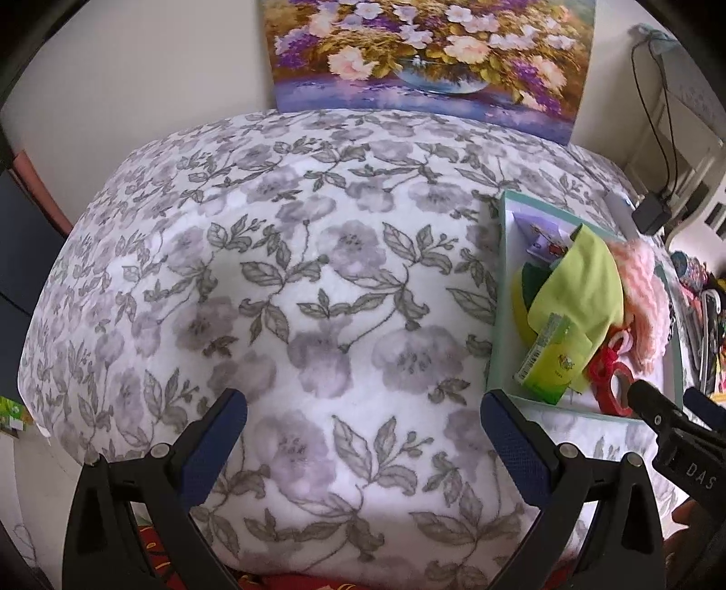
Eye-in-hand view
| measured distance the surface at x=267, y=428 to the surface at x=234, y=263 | 7 inches |
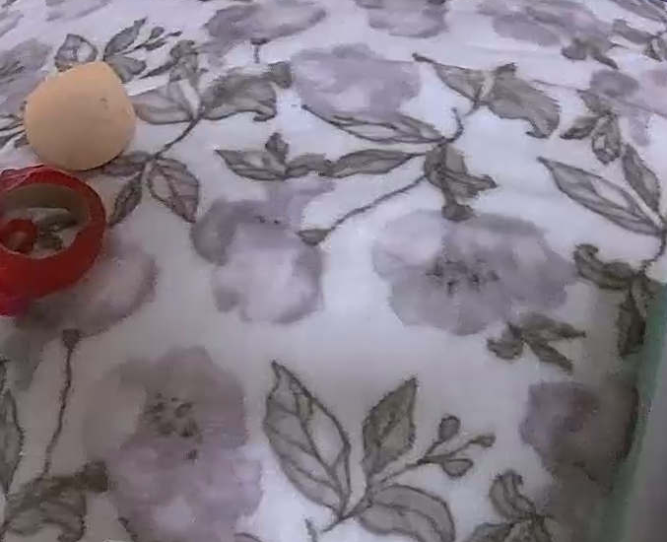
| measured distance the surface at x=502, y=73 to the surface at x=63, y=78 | 8 inches |
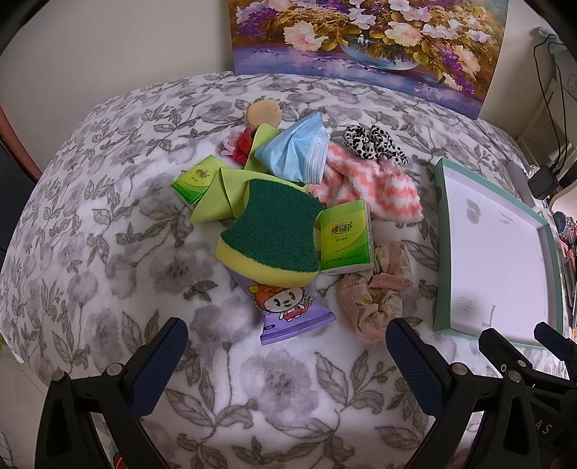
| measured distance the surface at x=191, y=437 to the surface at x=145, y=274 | 7 inches |
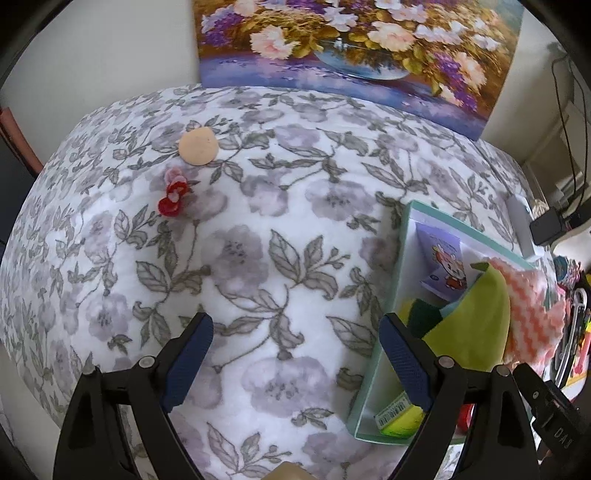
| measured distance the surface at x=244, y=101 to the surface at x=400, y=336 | 16 inches |
